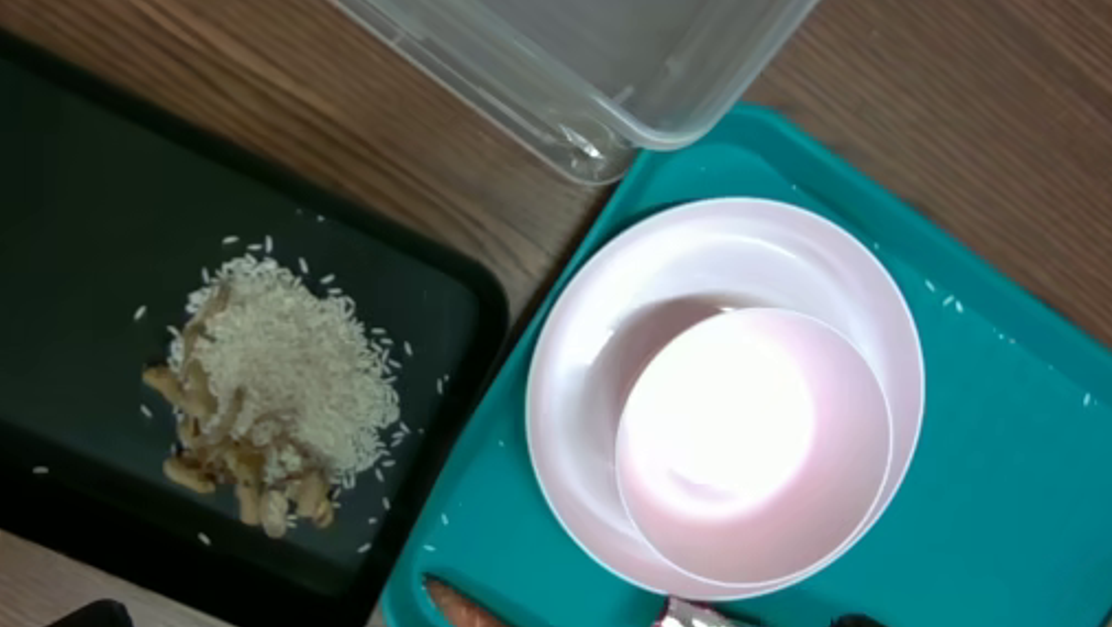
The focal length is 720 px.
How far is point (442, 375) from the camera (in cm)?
33.6
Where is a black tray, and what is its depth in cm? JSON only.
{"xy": [23, 207], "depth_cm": 31.3}
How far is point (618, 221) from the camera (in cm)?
32.6
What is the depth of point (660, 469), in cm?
33.8
